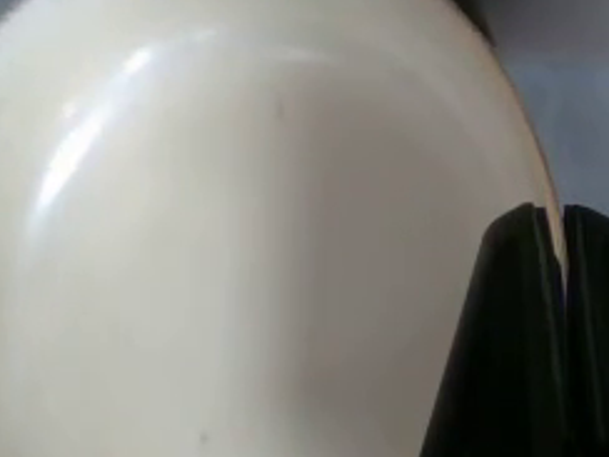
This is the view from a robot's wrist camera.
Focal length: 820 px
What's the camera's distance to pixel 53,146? 19.1 centimeters.
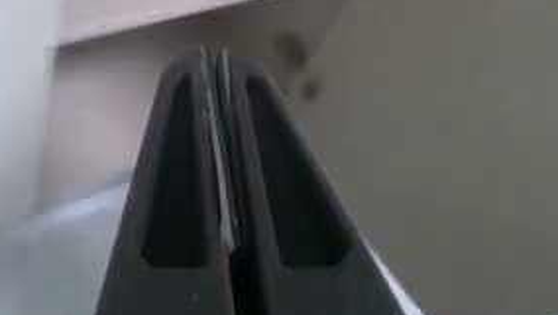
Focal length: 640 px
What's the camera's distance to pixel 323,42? 78.7 centimeters.
